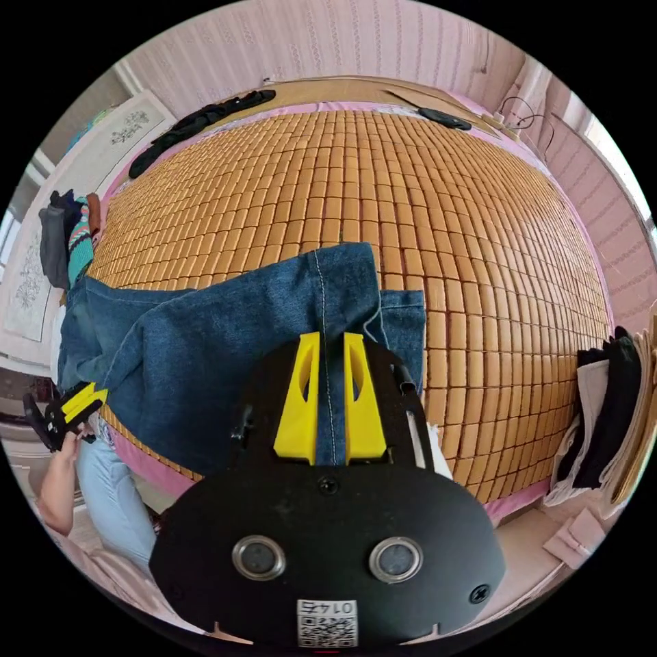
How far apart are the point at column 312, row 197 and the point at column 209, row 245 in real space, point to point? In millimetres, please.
They're about 162 millimetres apart.
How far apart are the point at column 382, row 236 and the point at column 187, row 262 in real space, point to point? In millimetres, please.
They're about 274 millimetres apart.
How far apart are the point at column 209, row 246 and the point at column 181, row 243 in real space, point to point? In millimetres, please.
They're about 75 millimetres apart.
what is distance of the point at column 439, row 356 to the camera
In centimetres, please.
Approximately 17.4 centimetres.
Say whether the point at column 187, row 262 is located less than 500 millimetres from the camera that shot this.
yes
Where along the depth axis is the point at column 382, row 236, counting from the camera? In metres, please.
0.205 metres or so.
